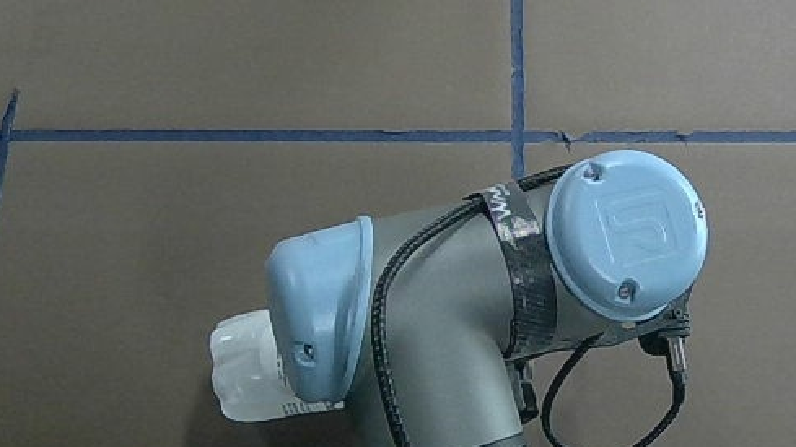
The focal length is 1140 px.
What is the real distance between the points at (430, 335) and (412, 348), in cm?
0.9
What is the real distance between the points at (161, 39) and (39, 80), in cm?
10.0
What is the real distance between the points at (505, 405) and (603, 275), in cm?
7.2
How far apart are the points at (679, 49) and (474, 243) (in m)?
0.48
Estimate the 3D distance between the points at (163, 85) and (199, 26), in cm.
5.9
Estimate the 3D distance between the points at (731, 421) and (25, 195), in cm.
56.1
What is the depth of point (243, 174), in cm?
88.7
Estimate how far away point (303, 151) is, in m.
0.89
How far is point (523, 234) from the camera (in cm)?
50.6
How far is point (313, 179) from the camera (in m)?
0.89
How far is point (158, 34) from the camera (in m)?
0.93
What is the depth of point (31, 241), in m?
0.86
